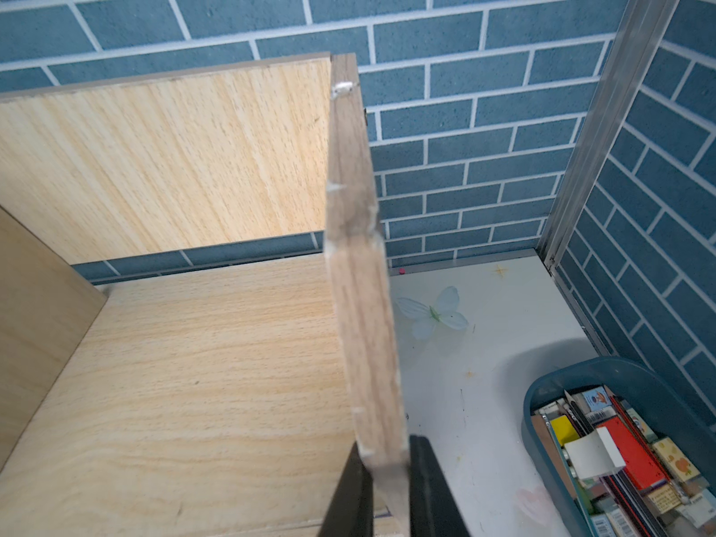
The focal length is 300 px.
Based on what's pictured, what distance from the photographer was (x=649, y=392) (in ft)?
1.077

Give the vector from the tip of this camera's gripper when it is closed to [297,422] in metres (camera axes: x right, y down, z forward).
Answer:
(-0.038, 0.023, 0.064)

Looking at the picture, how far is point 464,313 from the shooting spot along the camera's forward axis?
0.478m

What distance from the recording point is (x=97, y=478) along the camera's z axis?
0.156 metres

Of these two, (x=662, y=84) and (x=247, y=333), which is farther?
(x=662, y=84)

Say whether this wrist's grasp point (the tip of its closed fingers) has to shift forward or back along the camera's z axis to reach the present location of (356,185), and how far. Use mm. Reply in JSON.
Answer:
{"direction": "back", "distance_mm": 23}

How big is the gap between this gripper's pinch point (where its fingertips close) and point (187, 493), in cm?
11.1

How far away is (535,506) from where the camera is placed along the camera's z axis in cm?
31.1

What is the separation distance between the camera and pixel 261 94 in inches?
5.81

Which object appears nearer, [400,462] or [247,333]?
[400,462]

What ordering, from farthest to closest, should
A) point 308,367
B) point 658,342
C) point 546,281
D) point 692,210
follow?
point 546,281, point 658,342, point 692,210, point 308,367

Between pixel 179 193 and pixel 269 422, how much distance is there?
0.131 metres

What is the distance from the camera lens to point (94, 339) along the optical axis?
0.686 feet

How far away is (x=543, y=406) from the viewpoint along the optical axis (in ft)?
1.186

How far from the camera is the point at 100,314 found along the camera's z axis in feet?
0.725

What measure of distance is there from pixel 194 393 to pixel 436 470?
0.520ft

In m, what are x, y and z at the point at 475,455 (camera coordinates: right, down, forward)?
(0.142, 0.209, 0.349)

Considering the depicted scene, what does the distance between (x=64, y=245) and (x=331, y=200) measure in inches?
8.61

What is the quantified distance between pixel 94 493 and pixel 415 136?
427 mm

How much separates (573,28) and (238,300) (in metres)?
0.455

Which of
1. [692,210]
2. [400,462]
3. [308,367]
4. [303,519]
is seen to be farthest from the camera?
[692,210]

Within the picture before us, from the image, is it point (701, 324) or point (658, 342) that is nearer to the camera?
point (701, 324)

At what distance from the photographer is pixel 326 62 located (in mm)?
141

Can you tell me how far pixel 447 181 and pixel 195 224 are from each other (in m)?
0.371

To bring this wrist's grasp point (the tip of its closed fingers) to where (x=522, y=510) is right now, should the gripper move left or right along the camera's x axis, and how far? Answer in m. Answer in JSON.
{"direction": "right", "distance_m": 0.172}

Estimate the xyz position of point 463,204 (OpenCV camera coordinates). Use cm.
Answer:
(17.9, -9.9, 49.3)

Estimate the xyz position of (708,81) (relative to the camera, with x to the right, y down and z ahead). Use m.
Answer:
(0.347, -0.173, 0.276)
